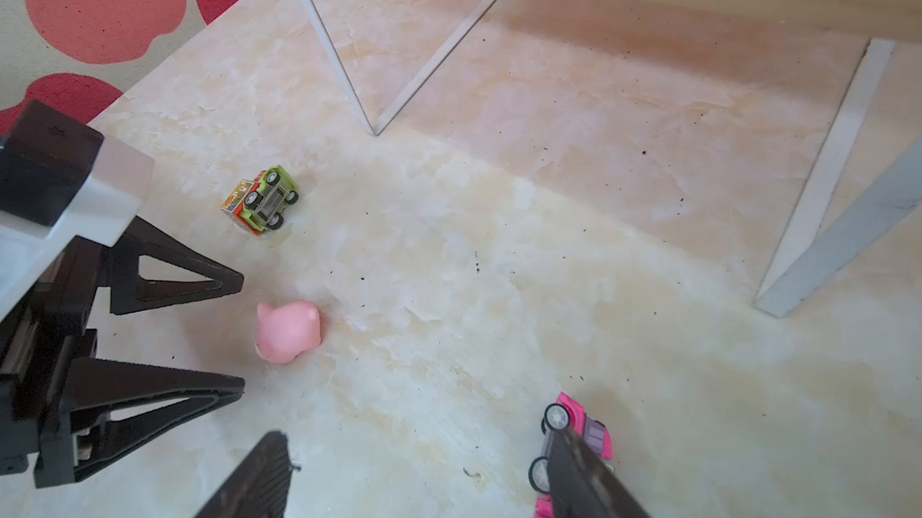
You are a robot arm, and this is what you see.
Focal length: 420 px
If the pink pig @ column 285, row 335 started tipping sideways toward the pink truck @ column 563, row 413, which side of the pink pig, right or left as the camera sees it, would need a brace? Answer: Right.
To centre the pink pig, which direction would be counterproductive to pan, left or right? Answer: Right.
